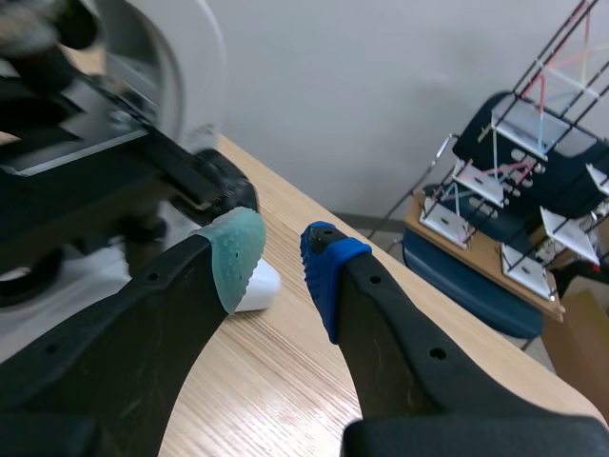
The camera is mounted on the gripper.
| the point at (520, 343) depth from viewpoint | 45 inches |
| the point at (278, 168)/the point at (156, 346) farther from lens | The point at (278, 168) |
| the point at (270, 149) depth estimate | 50 inches |
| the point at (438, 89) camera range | 49 inches |
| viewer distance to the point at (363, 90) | 47 inches |
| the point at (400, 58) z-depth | 44 inches |
